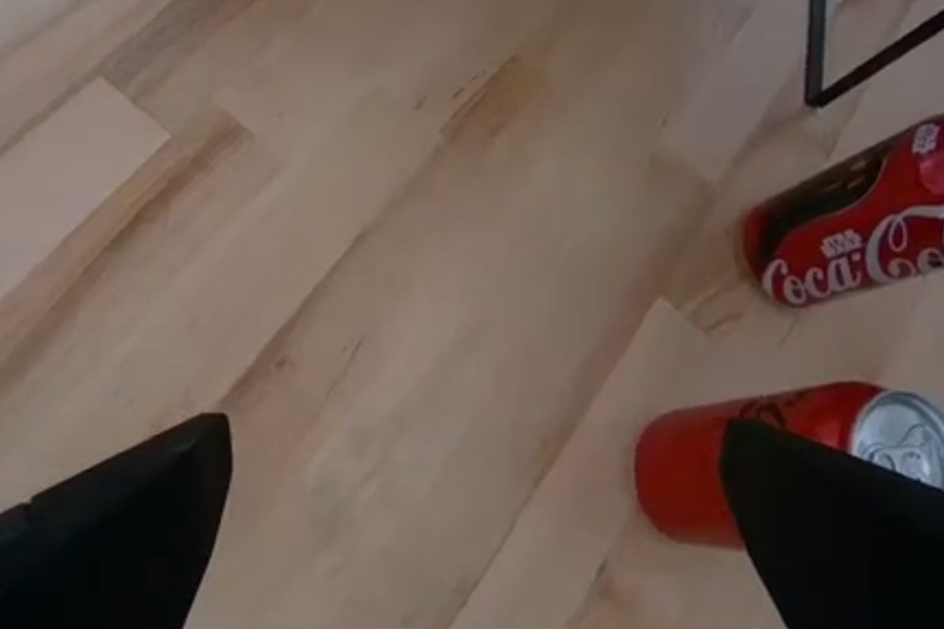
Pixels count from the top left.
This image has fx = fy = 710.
which way to nudge the arm for the Coca-Cola can at (x=934, y=199), left or right -> Pretty sure it's right.
Tell me how far into the scene the Coca-Cola can at (x=934, y=199) sits, measured from the camera. Answer in centimeters. No need to be exact. -> Approximately 29 centimetres.
